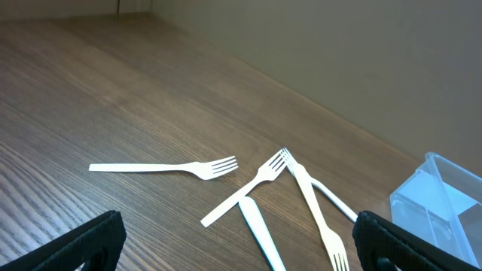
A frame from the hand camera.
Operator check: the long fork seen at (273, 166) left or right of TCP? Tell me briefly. From what I can see, right.
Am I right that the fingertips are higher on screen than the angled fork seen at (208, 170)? No.
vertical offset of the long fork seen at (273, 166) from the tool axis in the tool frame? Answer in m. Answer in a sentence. The up/down offset of the long fork seen at (273, 166) from the tool axis, in the end effector's frame, is 0.131 m down.
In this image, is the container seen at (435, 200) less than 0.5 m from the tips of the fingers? Yes
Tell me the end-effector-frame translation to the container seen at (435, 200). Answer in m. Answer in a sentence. The TCP reaches the container seen at (435, 200) after a tool-frame translation of 0.249 m right, 0.138 m down and 0.171 m forward.
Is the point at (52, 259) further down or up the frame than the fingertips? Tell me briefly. The point at (52, 259) is further down in the frame.
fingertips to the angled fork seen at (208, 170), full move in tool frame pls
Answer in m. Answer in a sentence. The gripper should go 0.043 m left, 0.108 m down and 0.195 m forward.
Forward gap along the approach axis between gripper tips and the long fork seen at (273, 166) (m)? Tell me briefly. 0.239 m along the approach axis.
